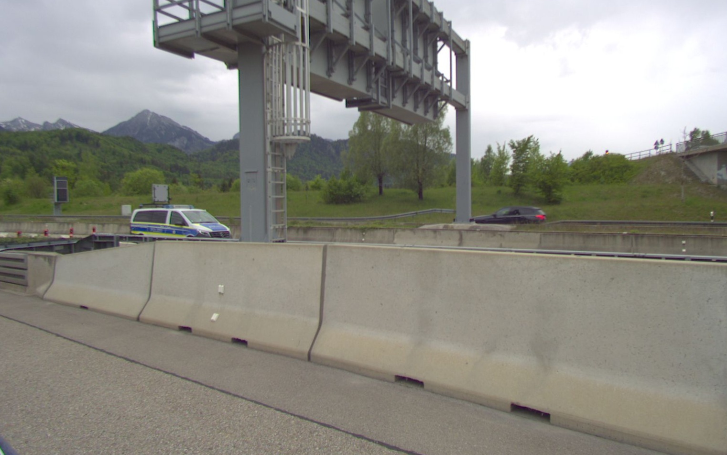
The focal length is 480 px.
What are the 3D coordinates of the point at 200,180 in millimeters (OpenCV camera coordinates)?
(-22700, -6367, 67003)

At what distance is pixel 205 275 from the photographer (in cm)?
629

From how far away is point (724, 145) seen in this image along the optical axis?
48.2 m

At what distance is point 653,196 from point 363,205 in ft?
101

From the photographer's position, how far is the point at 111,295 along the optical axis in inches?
308

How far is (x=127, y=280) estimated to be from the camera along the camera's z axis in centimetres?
757

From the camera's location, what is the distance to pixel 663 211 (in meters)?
39.6

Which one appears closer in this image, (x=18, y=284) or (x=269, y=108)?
(x=269, y=108)

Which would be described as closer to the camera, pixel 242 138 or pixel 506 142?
pixel 242 138

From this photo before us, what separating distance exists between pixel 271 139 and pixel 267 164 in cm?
56

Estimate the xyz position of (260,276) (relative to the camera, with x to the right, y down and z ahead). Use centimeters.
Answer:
(-120, 56, 564)

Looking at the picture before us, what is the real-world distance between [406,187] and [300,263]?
4701 cm

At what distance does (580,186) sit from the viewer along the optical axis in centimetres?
5429

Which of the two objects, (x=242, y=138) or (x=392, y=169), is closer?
(x=242, y=138)

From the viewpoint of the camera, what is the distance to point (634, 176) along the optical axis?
186 ft

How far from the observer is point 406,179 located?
5017 centimetres

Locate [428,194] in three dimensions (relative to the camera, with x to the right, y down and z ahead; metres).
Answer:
(7.92, -3.86, 57.66)

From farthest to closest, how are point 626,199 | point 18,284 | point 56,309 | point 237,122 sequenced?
1. point 626,199
2. point 18,284
3. point 237,122
4. point 56,309

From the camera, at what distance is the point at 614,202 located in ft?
160

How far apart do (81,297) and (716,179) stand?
61443 millimetres

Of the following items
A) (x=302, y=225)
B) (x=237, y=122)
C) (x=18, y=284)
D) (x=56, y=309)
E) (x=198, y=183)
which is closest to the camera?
(x=56, y=309)

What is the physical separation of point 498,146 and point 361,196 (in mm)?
20885

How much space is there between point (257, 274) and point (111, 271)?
12.0 ft
